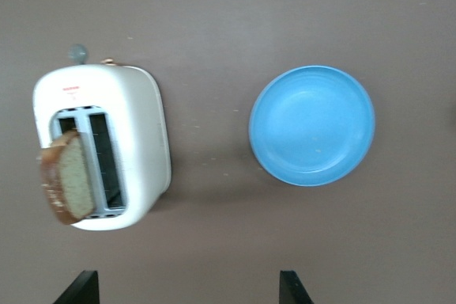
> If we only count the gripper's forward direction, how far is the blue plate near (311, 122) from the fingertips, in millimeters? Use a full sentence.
Along the tool axis, the blue plate near (311, 122) sits beyond the tool tip by 361 mm.
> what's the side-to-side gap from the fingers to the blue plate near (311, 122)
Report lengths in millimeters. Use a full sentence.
Laterally, the blue plate near (311, 122) lies away from the gripper tips by 182 mm to the right.
